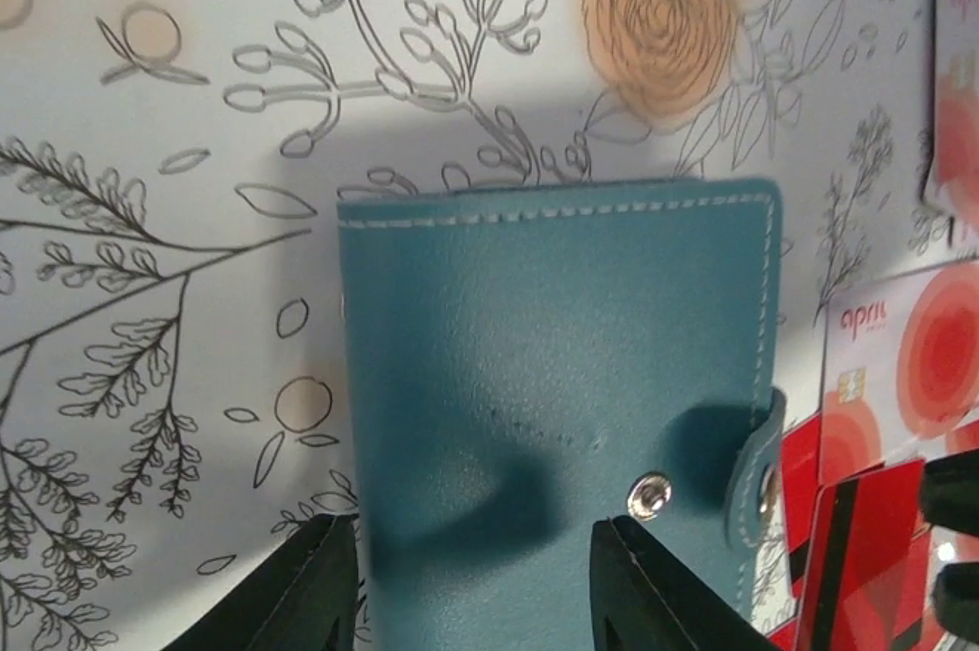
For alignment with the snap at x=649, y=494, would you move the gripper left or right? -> Right
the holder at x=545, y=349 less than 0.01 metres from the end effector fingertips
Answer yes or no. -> No
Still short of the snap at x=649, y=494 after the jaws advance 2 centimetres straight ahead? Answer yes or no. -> No
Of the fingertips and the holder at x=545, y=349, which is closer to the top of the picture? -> The holder at x=545, y=349
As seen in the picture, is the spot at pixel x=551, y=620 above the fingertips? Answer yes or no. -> No
